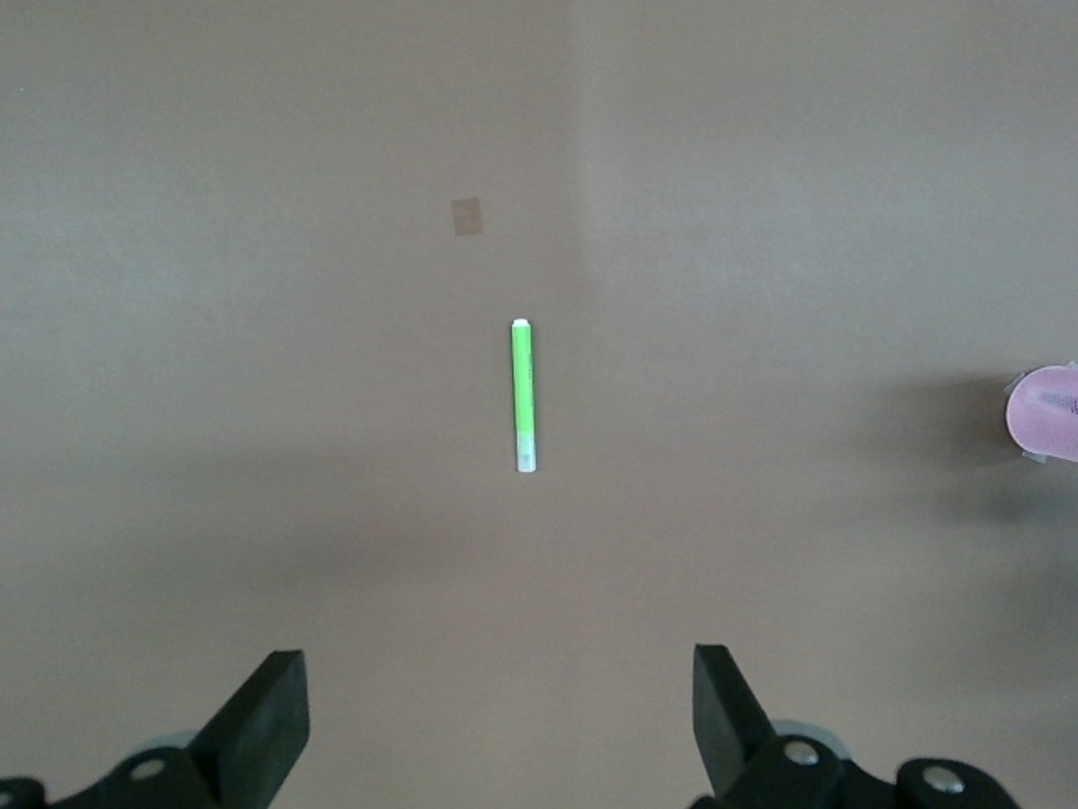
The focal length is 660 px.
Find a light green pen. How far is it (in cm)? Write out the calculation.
Position in the image: (524, 396)
Endpoints: (521, 319), (527, 472)
Apparent span = sqrt((527 - 521)**2 + (472 - 319)**2) = 153 px
True span ~ 13.4 cm
Depth = focal length * true span / apparent span = 660 * 13.4 / 153 = 57.8 cm
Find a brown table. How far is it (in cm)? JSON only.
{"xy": [467, 216], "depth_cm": 55.4}
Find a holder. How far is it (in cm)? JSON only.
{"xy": [1045, 408], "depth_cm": 55.8}
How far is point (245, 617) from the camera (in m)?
0.59
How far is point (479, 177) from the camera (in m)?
0.55
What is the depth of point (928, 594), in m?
0.61
